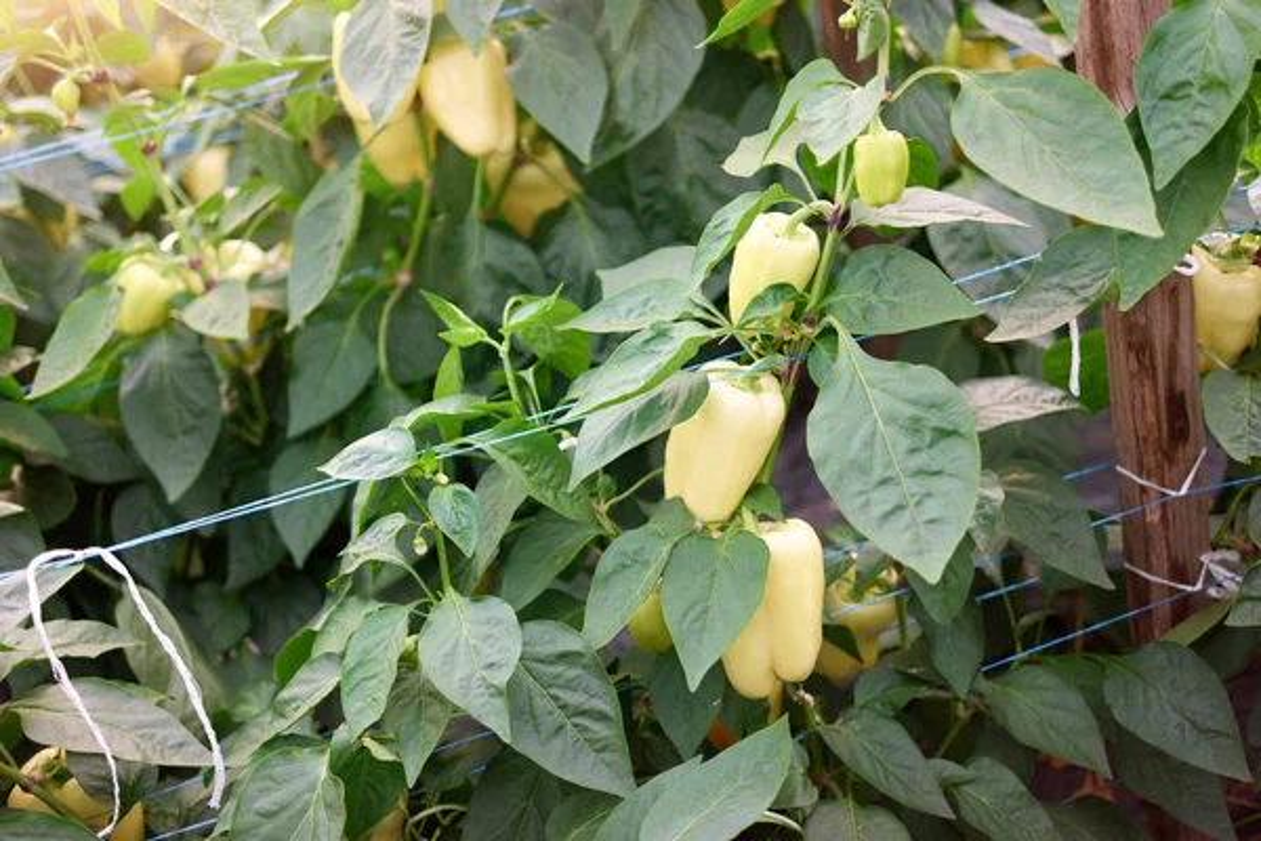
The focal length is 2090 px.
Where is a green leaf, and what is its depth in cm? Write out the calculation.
Position in the image: (898, 455)
Endpoints: (843, 335), (944, 566)
Size in pixels = sqrt((944 - 843)^2 + (566 - 335)^2) = 252 px
Actual size ≈ 13.3 cm
Distance from the camera = focal length * actual size / size in pixels = 2090 * 13.3 / 252 = 110.3 cm
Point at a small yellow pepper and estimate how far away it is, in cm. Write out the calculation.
Position in the image: (782, 614)
Endpoints: (759, 696), (805, 522)
Size in pixels = sqrt((805 - 759)^2 + (696 - 522)^2) = 180 px
Actual size ≈ 10.5 cm
Distance from the camera = focal length * actual size / size in pixels = 2090 * 10.5 / 180 = 121.9 cm
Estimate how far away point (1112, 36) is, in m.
1.255
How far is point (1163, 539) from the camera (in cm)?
138.9
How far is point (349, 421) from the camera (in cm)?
161.2
